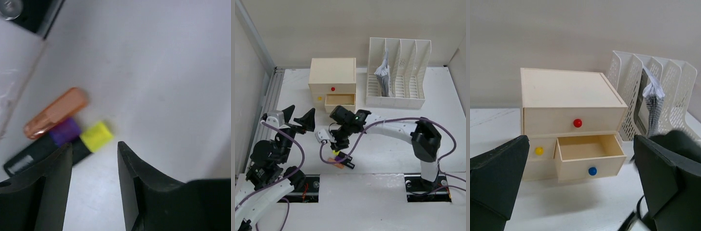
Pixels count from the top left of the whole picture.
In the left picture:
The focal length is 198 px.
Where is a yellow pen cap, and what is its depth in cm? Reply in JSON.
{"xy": [96, 135], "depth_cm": 23.6}
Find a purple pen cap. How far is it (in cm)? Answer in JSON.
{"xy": [65, 131], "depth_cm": 23.4}
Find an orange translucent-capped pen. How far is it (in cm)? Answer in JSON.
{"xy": [56, 112], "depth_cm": 23.2}
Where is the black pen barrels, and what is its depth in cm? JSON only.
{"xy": [33, 156], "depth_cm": 23.4}
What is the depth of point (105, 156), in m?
0.251
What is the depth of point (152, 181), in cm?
7.6
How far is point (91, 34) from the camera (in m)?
0.239
